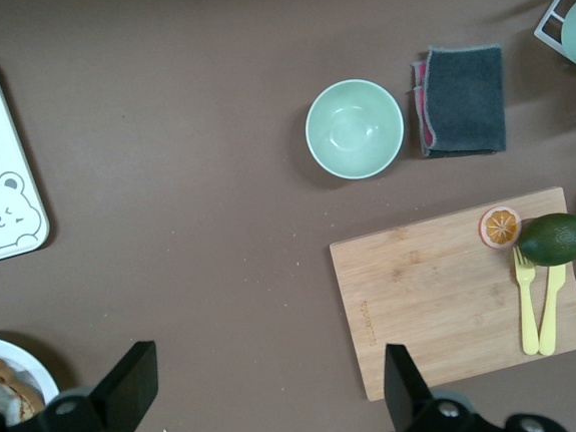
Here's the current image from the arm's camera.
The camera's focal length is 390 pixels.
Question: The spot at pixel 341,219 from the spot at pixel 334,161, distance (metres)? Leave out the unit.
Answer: 0.083

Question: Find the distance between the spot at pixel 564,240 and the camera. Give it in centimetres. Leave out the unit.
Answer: 45.8

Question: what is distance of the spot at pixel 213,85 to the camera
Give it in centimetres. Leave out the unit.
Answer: 51.8

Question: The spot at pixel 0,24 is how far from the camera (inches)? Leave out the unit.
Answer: 20.3

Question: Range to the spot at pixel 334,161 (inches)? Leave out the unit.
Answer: 19.8

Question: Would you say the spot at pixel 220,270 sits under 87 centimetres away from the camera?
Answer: Yep.

